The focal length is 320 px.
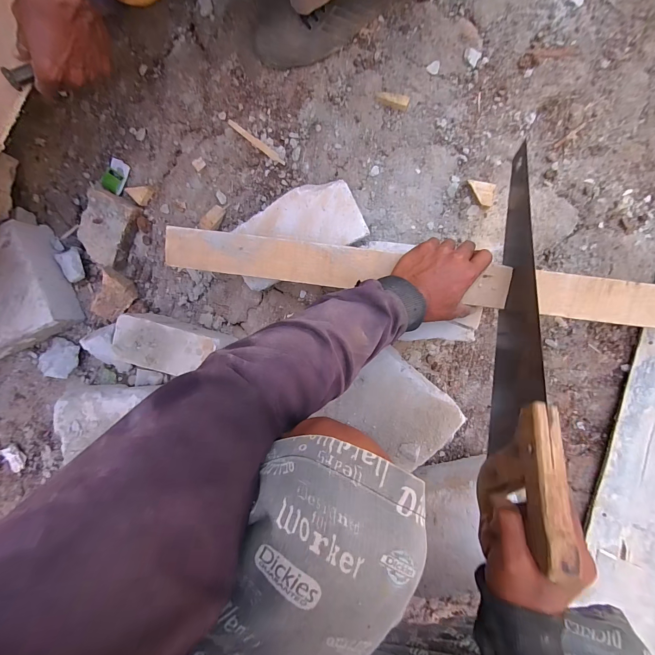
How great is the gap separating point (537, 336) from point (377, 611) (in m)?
0.292

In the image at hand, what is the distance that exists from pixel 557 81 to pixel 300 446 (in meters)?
0.646

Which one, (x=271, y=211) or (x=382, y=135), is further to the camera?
(x=382, y=135)

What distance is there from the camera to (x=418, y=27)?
0.491m

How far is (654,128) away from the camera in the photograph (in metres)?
0.459

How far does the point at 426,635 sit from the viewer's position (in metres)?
0.382

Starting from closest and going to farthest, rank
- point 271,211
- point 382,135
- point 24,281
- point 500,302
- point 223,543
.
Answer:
point 223,543, point 500,302, point 271,211, point 382,135, point 24,281

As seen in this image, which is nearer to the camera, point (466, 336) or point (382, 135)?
point (466, 336)

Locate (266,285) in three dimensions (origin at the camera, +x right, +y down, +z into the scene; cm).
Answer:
(-9.3, -6.4, 48.4)

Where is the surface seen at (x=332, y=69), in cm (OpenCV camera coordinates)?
(0.8, -41.0, 50.6)

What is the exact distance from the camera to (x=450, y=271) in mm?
377

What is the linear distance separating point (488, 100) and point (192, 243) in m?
0.506

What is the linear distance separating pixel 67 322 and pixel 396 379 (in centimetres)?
61.0

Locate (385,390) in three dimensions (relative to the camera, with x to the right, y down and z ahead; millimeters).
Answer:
(87, 94, 479)

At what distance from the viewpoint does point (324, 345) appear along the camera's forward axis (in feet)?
0.872

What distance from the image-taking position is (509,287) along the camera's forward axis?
405mm

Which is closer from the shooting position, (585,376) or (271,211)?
(271,211)

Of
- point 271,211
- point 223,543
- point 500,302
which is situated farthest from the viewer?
point 271,211

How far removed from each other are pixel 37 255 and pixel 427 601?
0.966m

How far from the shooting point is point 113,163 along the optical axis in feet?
1.909

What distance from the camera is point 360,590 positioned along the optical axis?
0.485 ft

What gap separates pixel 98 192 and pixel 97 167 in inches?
3.51

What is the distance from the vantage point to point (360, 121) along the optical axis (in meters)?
0.511
